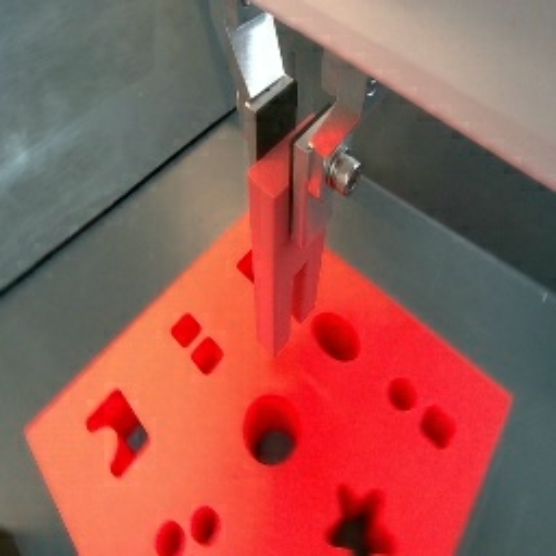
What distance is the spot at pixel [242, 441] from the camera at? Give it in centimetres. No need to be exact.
~21 centimetres
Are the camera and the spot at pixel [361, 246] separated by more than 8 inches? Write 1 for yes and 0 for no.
1
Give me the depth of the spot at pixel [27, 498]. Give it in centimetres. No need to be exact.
~25 centimetres
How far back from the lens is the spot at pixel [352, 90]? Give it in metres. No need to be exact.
~0.10 metres
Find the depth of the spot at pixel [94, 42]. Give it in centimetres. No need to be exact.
~40 centimetres
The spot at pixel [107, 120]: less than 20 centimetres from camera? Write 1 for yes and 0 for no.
0
